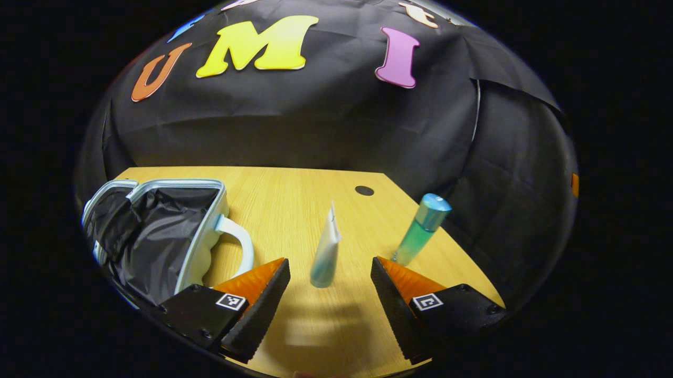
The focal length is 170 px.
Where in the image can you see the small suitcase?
(156, 231)

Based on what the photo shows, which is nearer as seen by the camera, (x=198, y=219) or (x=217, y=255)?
(x=217, y=255)

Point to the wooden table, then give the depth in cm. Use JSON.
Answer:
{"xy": [294, 200], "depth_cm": 35.0}

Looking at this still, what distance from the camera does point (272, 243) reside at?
0.752 feet

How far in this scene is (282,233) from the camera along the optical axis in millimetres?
256

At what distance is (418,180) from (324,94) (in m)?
0.518

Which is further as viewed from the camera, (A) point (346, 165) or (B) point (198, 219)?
(A) point (346, 165)

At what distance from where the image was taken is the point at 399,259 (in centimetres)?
21.4

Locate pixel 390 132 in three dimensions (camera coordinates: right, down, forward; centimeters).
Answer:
(18.1, -21.7, 51.3)

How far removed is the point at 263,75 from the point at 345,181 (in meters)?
0.425

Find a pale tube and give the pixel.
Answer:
[325, 252]

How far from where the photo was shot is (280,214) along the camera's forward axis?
0.976ft

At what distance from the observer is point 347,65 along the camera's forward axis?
36.3 cm

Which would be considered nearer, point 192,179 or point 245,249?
point 245,249

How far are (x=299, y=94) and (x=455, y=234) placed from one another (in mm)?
788

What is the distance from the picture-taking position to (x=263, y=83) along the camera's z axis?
0.337m

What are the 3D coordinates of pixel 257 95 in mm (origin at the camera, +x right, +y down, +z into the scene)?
(-213, -289, 352)

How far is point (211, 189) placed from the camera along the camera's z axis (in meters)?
0.232

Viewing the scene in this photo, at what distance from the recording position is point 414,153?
0.572 m

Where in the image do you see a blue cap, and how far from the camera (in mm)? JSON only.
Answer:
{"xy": [433, 209], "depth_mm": 159}

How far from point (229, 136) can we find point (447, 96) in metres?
0.802
